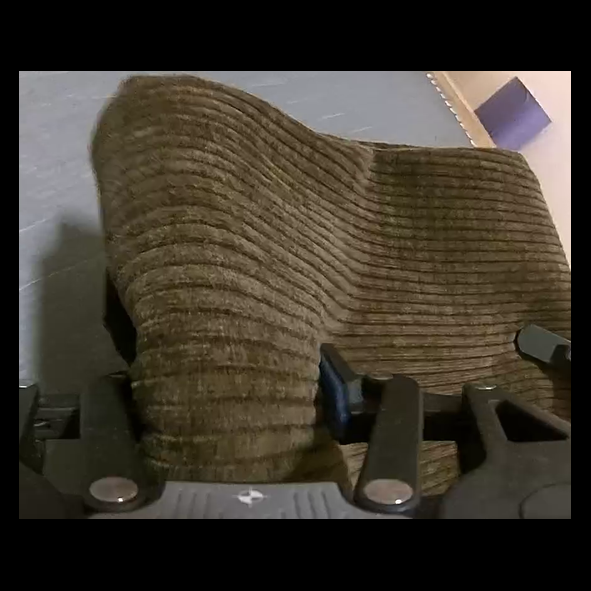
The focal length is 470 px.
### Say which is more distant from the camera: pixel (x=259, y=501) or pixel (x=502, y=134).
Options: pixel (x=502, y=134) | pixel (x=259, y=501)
pixel (x=502, y=134)

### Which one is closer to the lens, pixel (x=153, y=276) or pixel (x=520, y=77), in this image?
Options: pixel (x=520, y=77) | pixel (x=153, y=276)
pixel (x=153, y=276)

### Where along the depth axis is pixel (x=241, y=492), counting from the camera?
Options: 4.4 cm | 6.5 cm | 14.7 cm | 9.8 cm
6.5 cm

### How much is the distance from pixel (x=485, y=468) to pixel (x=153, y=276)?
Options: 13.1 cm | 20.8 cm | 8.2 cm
8.2 cm

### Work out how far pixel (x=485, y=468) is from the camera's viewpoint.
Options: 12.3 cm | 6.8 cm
6.8 cm

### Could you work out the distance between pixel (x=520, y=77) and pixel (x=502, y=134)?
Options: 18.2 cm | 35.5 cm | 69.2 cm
35.5 cm

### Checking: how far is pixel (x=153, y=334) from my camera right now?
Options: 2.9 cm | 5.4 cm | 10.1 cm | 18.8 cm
10.1 cm

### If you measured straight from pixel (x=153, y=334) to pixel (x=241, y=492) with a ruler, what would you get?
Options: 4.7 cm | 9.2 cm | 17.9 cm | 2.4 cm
4.7 cm

